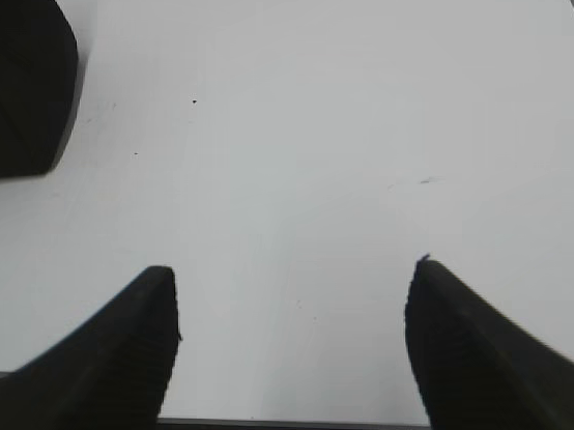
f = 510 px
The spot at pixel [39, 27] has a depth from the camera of 40.4 centimetres.
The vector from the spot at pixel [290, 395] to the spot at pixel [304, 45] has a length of 31.1 centimetres.
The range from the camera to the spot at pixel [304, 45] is 46.9 centimetres.
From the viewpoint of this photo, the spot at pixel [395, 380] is 30.7 centimetres away.
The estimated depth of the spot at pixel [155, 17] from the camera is 50.5 centimetres.
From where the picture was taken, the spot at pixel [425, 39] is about 46.0 centimetres away.
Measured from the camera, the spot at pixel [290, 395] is 30.8 centimetres away.
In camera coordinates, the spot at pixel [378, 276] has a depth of 34.2 centimetres.
